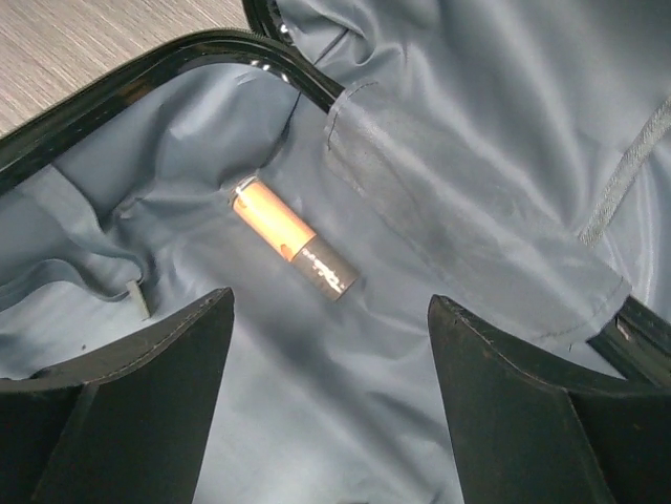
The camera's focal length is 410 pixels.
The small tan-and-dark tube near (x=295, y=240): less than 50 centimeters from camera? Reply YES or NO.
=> YES
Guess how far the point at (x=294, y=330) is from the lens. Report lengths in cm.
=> 30.8
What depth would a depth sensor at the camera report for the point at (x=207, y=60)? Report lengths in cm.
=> 25.7
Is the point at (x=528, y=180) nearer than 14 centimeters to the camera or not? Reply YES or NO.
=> NO
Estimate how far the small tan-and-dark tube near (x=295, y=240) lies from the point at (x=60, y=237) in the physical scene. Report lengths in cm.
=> 15.5
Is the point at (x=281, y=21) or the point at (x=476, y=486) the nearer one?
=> point at (x=476, y=486)
